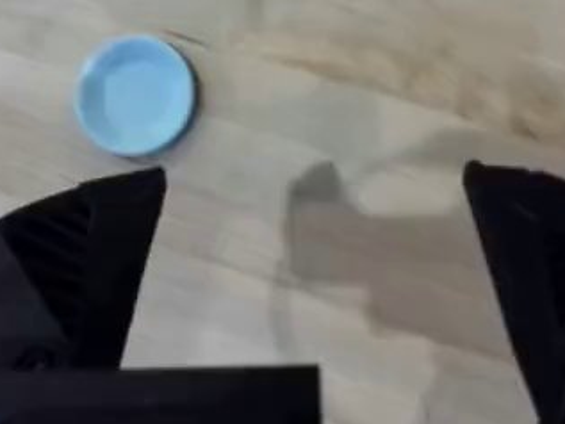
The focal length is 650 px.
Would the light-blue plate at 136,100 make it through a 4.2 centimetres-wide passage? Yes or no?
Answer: no
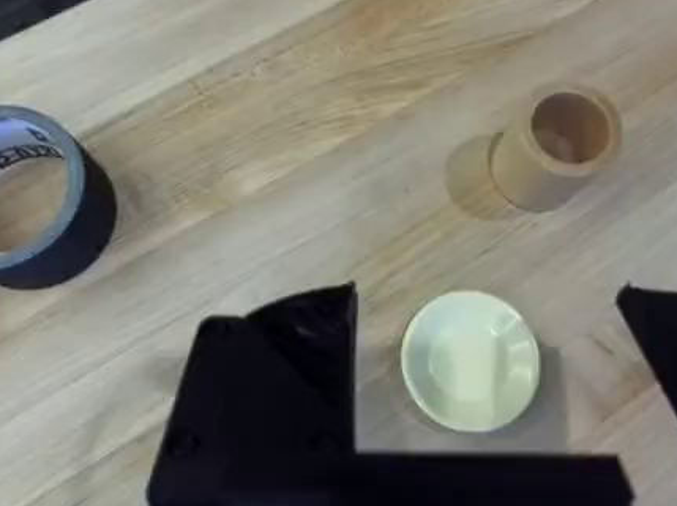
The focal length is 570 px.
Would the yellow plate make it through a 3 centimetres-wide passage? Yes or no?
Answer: no
